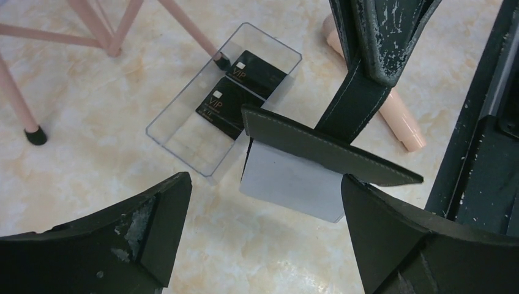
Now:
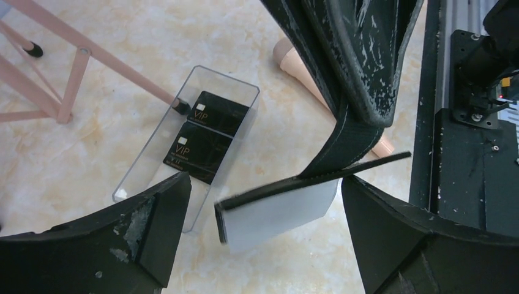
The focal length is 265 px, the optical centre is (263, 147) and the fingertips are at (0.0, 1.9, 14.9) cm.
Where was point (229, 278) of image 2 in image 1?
[236, 231]
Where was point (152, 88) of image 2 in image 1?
[200, 38]
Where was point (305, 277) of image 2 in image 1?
[307, 246]
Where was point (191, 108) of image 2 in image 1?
[231, 64]
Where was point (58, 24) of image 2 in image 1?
out of view
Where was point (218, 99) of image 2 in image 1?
[259, 61]
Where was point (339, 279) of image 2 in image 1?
[340, 255]
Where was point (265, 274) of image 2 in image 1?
[270, 234]
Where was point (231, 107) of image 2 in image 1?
[270, 71]
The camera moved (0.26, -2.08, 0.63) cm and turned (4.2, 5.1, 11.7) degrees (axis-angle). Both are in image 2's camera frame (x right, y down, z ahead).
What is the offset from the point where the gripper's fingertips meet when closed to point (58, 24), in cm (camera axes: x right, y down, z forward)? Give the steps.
Same point in image 1: out of view, so can't triangulate
Estimated depth ≈ 22.9 cm
Right of the camera ≈ -18.0 cm
Down from the camera ≈ -10.7 cm
From the fingertips = (right, down, depth) - fingertips = (-18.0, -10.7, 22.9) - (0.0, 1.9, 14.9) = (-18.0, -12.6, 8.0) cm
Between the fingers? no
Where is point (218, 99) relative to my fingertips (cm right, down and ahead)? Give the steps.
Same point in image 1: (259, 61)
Lens distortion: small
With the camera's turn undone = (259, 61) rotated by (-4.2, -5.1, -11.7) degrees = (221, 86)
Parallax in y = 86 - 99 = -13 px
Pixels from centre = 86 - 147 = -61 px
Depth = (focal length * move down - pixels from centre * move ahead) / parallax = (265 * (-2.08) - (-61) * 0.63) / (-13) = (-551.2 - (-38.43)) / (-13) = -512.77 / (-13) = 39.4 cm
Right of the camera = (x - centre x) * depth / focal length = (218 - 263) * 39.4 / 265 = -6.7 cm
Down from the camera = (y - centre y) * depth / focal length = (99 - 147) * 39.4 / 265 = -7.1 cm
From the fingertips = (right, down, depth) - fingertips = (-6.7, -7.1, 39.4) - (0.0, 1.9, 14.9) = (-6.7, -9.0, 24.5) cm
Between the fingers? no
